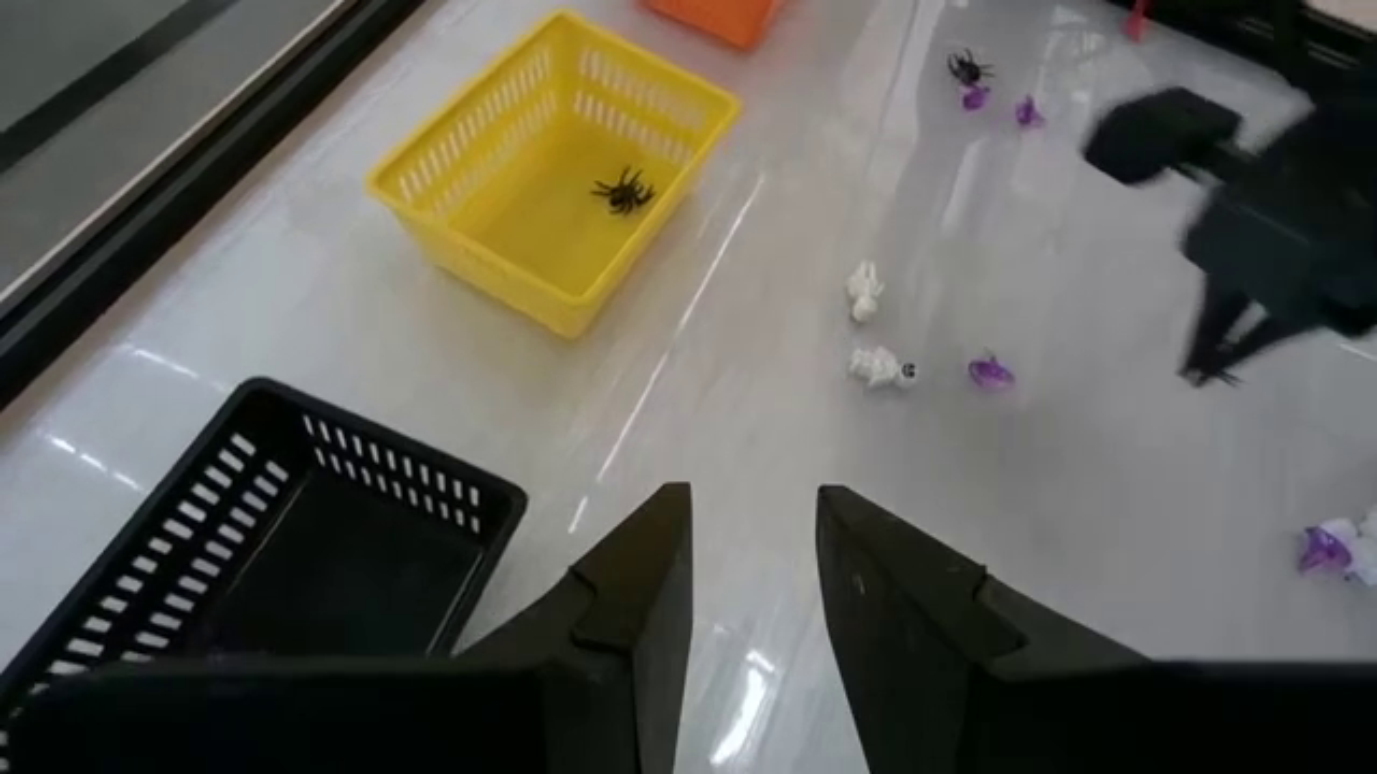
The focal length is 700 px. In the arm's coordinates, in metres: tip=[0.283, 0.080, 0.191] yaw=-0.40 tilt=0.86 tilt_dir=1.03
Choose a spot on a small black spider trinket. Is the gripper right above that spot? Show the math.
Small black spider trinket: pixel (1210, 370)
Where the gripper would land: (644, 674)
Gap right in the picture ~ 0.247 m
Gap up in the picture ~ 0.125 m
Picture right, in the arm's axes = (cos(yaw), sin(yaw)) = (cos(-0.40), sin(-0.40)) = (0.921, -0.389)
Picture up, in the arm's axes = (-sin(yaw), cos(yaw)) = (0.389, 0.921)
Move = gap right * picture right + gap up * picture up = 0.247 * (0.921, -0.389) + 0.125 * (0.389, 0.921) = (0.276, 0.019) m
Target = tip + move = (0.283, 0.080) + (0.276, 0.019) = (0.559, 0.099) m
Distance to move = sqrt(0.276**2 + 0.019**2) = 0.277 m
Lined up (within 0.02 m)? 0.277 >= 0.02, so no
